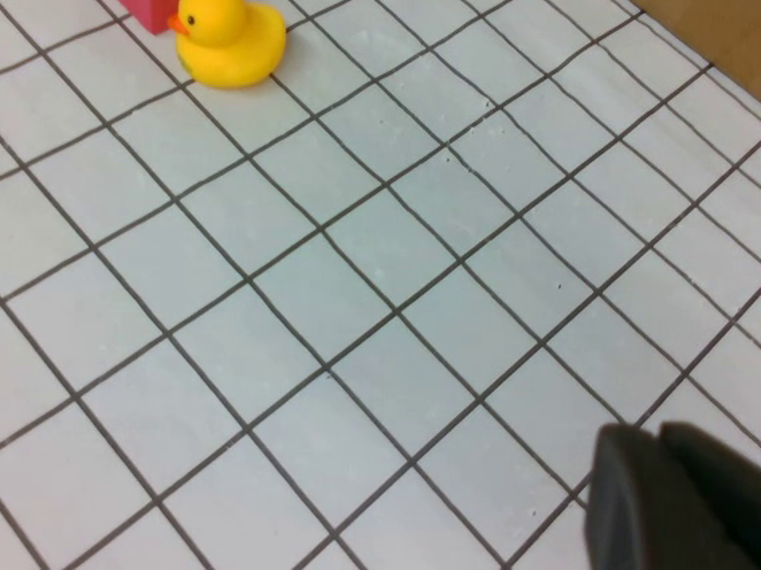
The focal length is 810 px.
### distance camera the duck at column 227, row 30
The camera is 356 millimeters from the duck at column 227, row 30.

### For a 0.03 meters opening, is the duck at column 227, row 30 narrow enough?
no

